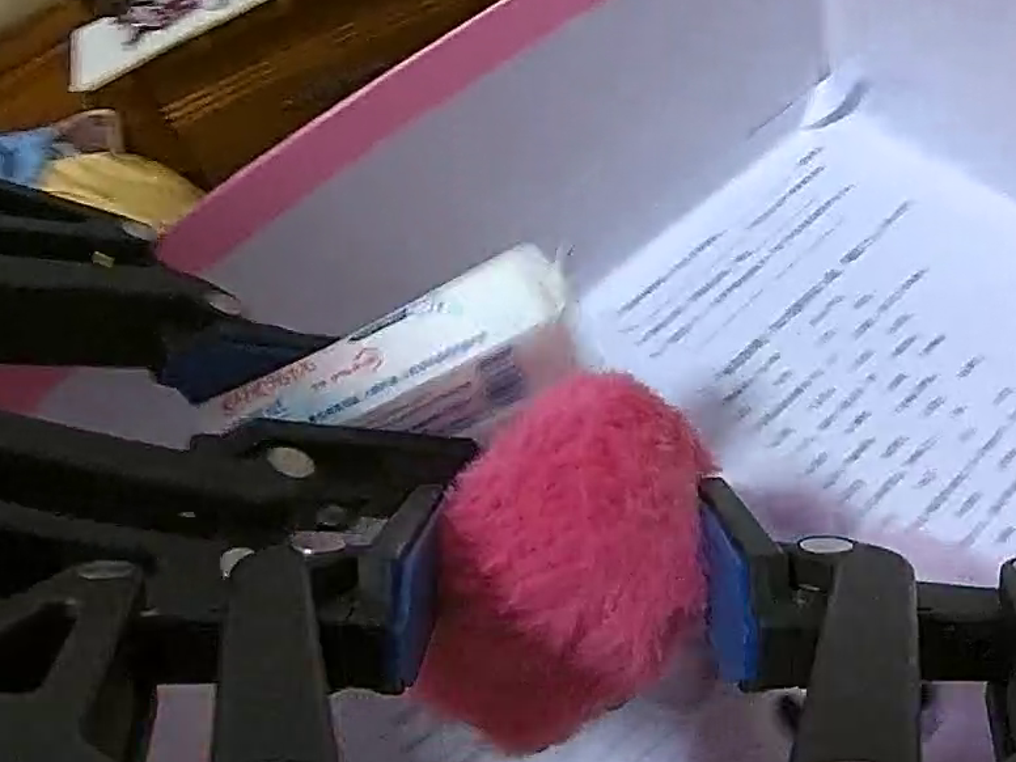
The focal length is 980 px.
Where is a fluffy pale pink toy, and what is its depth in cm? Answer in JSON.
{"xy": [572, 583], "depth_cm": 12.3}
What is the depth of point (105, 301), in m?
0.17
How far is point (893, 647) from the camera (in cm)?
7.6
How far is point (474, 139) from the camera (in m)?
0.25
